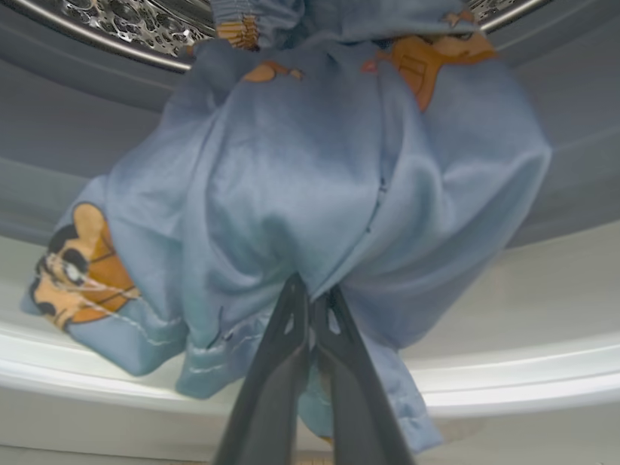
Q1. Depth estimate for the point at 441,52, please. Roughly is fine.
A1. It's roughly 0.10 m from the lens.

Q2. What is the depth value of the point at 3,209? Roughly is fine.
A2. It's roughly 0.09 m from the lens.

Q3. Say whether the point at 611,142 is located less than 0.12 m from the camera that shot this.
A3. yes

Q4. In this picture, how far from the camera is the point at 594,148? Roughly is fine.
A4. Roughly 0.08 m from the viewpoint.

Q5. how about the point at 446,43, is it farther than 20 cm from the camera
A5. no

